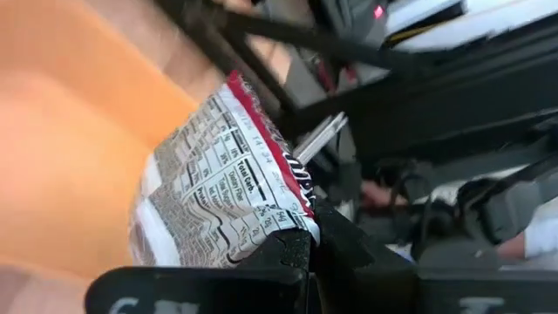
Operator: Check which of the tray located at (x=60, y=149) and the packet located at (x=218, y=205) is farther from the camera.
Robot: Looks like the tray.
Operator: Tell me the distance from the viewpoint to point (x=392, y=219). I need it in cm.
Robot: Roughly 34.5 cm from the viewpoint.
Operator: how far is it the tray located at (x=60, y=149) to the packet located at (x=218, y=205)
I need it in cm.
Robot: Close to 18.6 cm.
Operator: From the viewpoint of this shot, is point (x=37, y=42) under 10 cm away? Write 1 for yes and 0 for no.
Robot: 0
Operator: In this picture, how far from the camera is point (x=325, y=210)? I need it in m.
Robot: 0.092 m.
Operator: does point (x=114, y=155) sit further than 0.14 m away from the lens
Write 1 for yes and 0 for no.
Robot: 1
